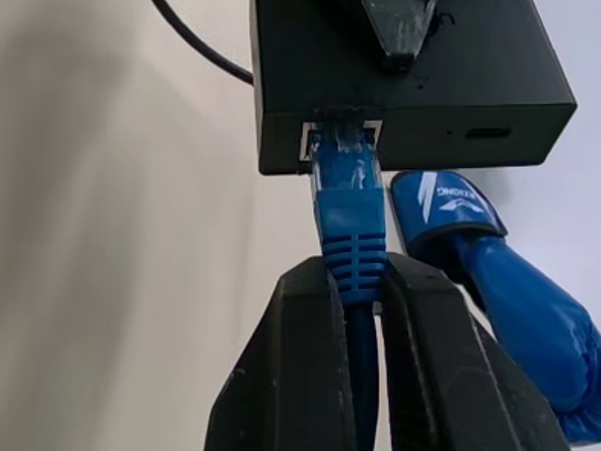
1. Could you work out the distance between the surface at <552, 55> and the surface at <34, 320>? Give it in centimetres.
15.1
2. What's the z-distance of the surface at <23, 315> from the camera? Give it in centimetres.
17.2
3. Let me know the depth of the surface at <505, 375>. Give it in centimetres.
7.2
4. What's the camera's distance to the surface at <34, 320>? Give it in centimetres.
17.4
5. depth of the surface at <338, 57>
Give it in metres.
0.103
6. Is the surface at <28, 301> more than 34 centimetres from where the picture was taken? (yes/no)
no
